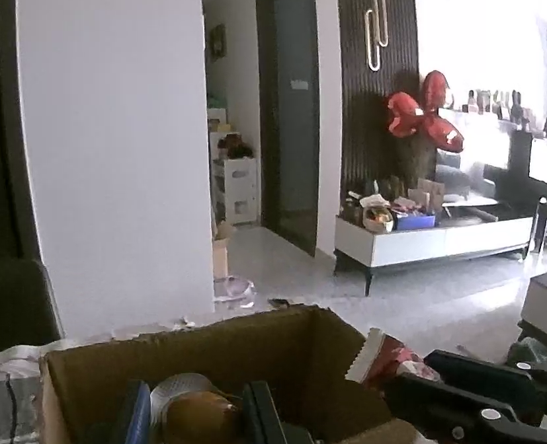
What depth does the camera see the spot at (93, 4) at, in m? roughly 1.054 m
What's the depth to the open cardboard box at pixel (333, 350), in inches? roughly 12.9 in
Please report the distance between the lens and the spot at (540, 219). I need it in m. roughly 3.146 m
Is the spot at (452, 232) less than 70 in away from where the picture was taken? no
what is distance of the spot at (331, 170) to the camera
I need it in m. roughly 2.629 m
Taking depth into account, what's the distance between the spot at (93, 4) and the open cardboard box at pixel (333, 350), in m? roughly 1.228 m
